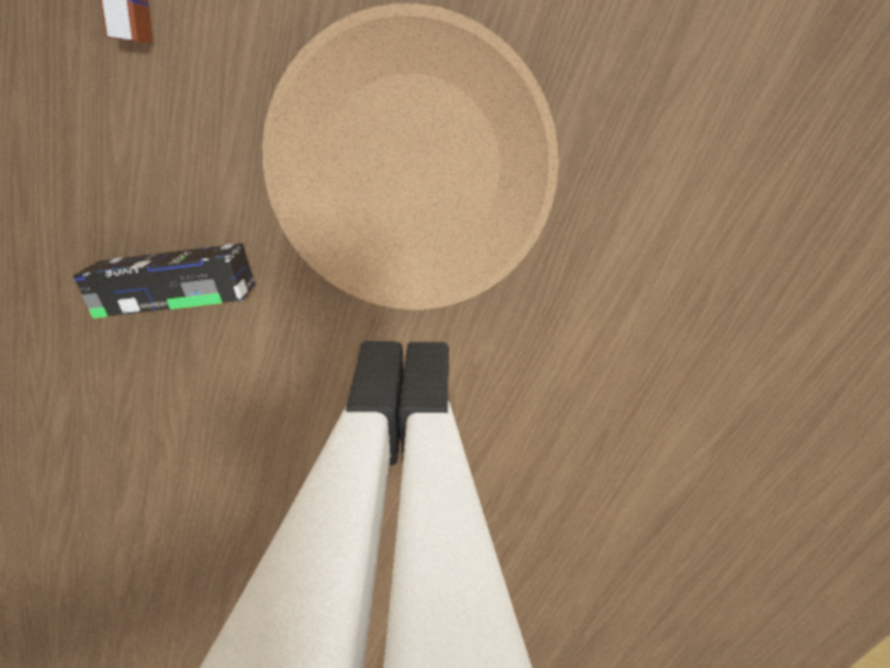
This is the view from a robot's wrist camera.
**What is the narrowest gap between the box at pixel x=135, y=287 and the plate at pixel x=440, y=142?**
3.2 cm

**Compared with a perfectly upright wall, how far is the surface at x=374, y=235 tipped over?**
89 deg

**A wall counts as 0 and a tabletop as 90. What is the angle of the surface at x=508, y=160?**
63 deg

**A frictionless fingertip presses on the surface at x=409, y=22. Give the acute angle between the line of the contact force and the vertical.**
34 deg

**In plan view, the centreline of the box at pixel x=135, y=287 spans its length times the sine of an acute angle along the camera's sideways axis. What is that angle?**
83 deg

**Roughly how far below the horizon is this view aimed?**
63 deg

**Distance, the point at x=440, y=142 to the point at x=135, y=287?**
18.6 cm

